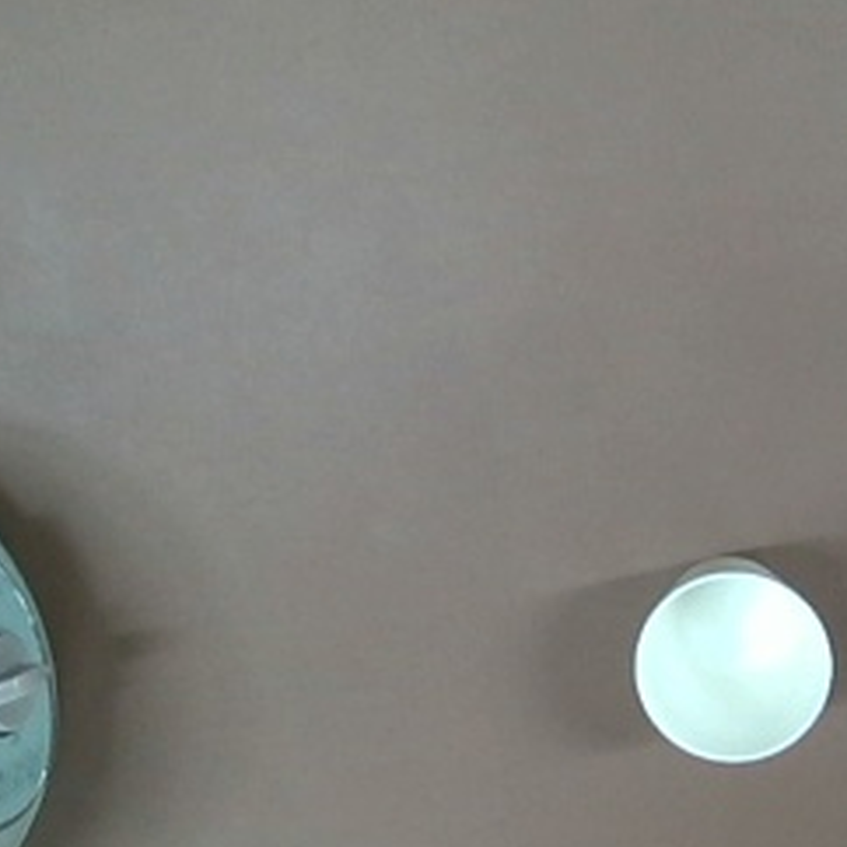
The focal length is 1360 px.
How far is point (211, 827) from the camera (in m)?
0.633
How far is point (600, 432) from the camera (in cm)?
60.6
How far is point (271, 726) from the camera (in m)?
0.626
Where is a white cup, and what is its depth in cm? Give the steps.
Position in the image: (736, 652)
Edges: (664, 734), (800, 598)
Size in the image = sqrt((800 - 664)**2 + (734 - 598)**2) = 192 px
Actual size ~ 7.8 cm
Depth = focal length * actual size / size in the image = 1360 * 7.8 / 192 = 55.2 cm
